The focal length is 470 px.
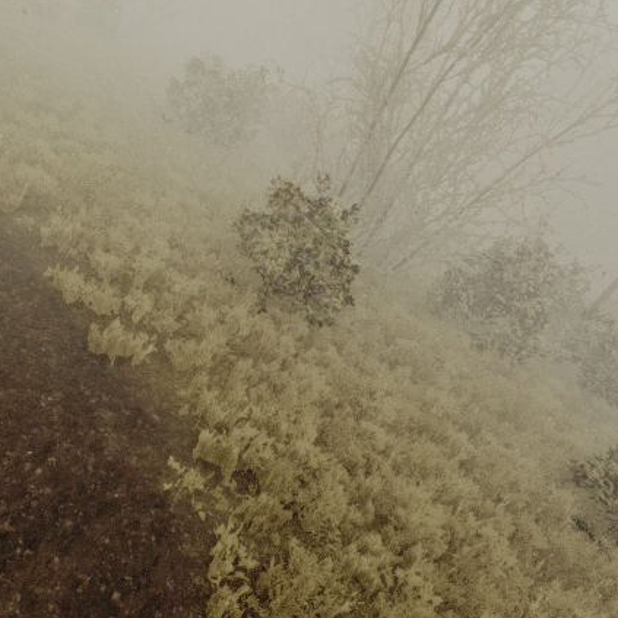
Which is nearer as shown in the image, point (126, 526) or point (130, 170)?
point (126, 526)

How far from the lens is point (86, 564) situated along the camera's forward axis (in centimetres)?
386

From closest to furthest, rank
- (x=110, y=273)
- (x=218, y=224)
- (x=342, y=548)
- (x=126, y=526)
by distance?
(x=126, y=526) → (x=342, y=548) → (x=110, y=273) → (x=218, y=224)

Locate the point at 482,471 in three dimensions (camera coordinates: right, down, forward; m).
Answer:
(2.67, 2.46, 7.76)

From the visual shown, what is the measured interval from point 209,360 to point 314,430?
1.68 metres

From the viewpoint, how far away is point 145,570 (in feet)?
13.4

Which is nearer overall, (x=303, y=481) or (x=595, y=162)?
(x=303, y=481)

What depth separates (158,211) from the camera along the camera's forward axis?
9.63 meters

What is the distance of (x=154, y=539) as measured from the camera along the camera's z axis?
433cm

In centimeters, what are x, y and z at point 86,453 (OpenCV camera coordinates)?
(-217, 138, 459)

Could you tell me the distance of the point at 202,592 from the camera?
166 inches

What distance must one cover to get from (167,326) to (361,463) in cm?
329

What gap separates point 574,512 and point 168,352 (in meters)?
6.98

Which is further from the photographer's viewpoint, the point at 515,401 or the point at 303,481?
the point at 515,401

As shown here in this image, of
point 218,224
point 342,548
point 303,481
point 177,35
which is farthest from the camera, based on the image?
point 177,35

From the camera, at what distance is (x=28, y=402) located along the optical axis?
4.65m

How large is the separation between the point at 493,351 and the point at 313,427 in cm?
847

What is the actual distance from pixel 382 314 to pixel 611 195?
33573 mm

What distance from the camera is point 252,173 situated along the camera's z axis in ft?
54.6

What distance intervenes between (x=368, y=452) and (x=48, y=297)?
4813mm

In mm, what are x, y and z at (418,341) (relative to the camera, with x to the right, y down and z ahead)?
(2370, 639, 10569)
